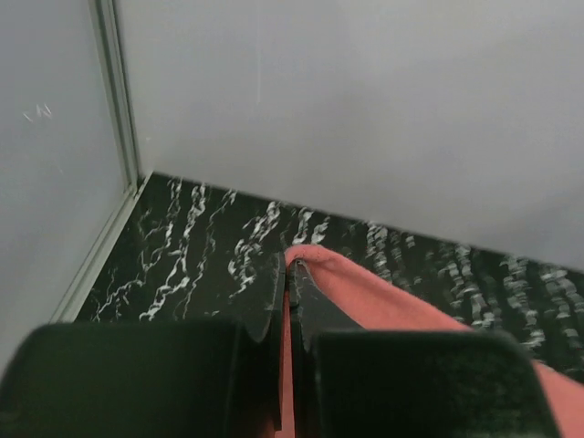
> How far are point (538,15) and point (160,78) from each other? I need it in cm.
It comes to 56.3 cm.
> Can you tell how far point (0,125) is from the camera? I need it in cm.
Its depth is about 38.0 cm.
> how far away is point (254,328) from the camera in this shot
I need it in cm.
Maybe 7.7 cm.
> Compute the depth of point (67,214) in camera coordinates. I need it in cm.
I'd say 55.2 cm.
> Tell me the distance between point (67,214) and point (401,245). I need it in cm.
Roughly 64.3 cm.
> Estimate the distance from the camera to point (109,36). I need it in cm.
Looks like 52.6 cm.
> Please tell me the depth of point (401,245) as seen from the camera. I need it in cm.
About 79.0 cm.
> Determine the distance from point (109,36) to point (254,328). I need it in cm.
Somewhere around 60.2 cm.
